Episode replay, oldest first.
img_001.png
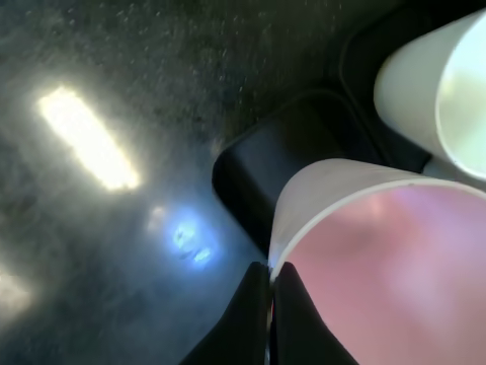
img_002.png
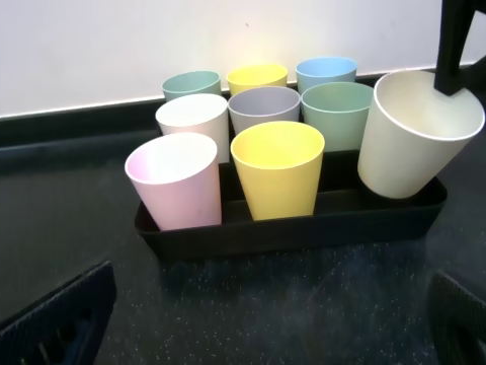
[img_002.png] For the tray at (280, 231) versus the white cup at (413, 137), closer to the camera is the white cup.
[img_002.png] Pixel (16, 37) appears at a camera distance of 45.3 centimeters.
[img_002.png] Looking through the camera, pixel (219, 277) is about 27.3 centimeters away.
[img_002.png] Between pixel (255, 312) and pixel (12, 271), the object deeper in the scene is pixel (12, 271).
